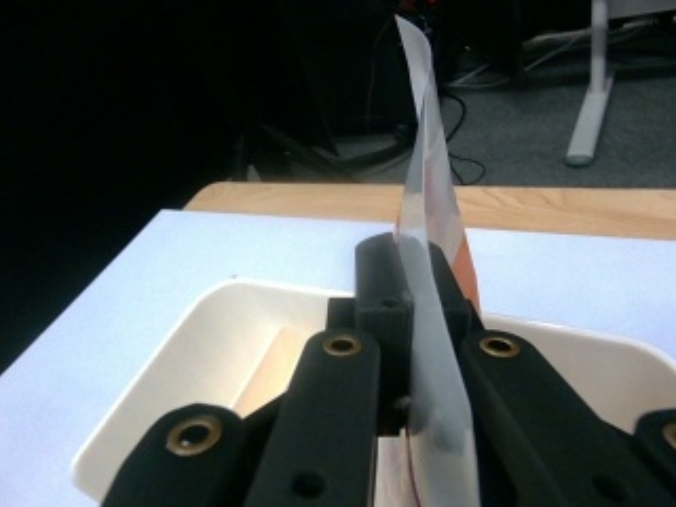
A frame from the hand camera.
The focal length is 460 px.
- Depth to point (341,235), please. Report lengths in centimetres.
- about 41.0 centimetres
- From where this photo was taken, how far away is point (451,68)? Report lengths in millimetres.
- about 1893 millimetres
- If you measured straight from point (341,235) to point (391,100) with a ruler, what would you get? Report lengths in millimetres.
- about 1334 millimetres
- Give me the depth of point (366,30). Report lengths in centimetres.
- about 142.9 centimetres
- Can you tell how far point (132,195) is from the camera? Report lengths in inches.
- about 43.2 inches
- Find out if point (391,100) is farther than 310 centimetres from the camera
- no
